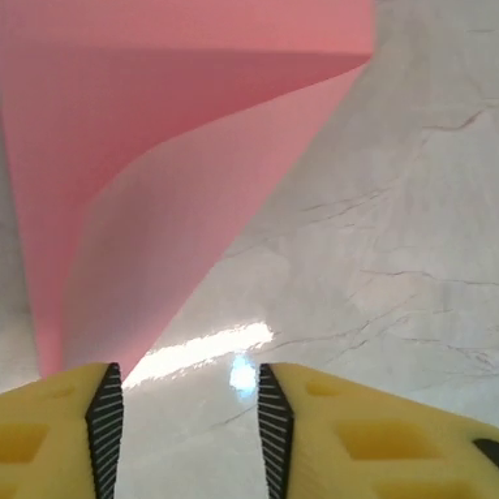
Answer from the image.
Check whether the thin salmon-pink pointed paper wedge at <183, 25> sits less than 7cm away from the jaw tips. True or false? False
